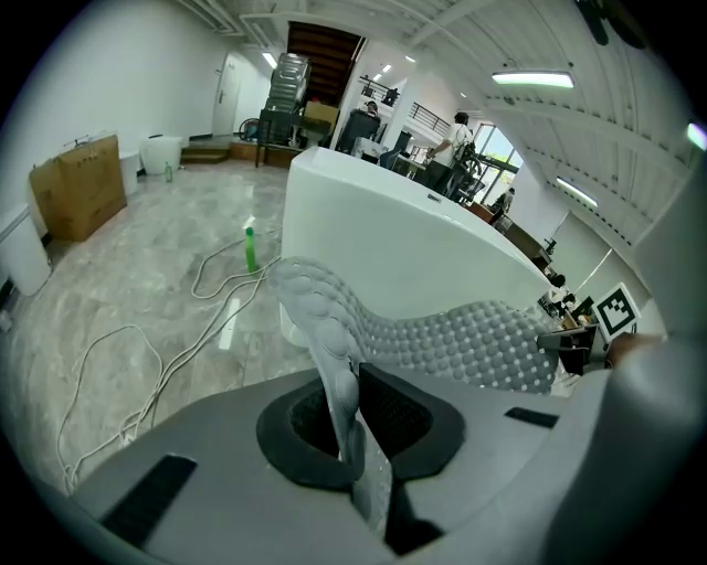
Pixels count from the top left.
From this vantage point, how far off is the tub near (x=387, y=238)?
(A) 0.29 metres
(B) 0.59 metres
(C) 1.21 metres
(D) 0.14 metres
(A)

What's the z-distance of the spot at pixel (x=281, y=142) from the camera?
(A) 3.72 metres
(B) 12.47 metres
(C) 2.03 metres
(D) 6.81 metres
(C)

What's the distance to the spot at pixel (x=369, y=199) from the camera position?
(A) 0.17 metres
(B) 0.24 metres
(C) 0.11 metres
(D) 0.08 metres
(B)

Estimate depth: the spot at pixel (x=341, y=376).
(A) 0.05 metres
(B) 0.09 metres
(B)

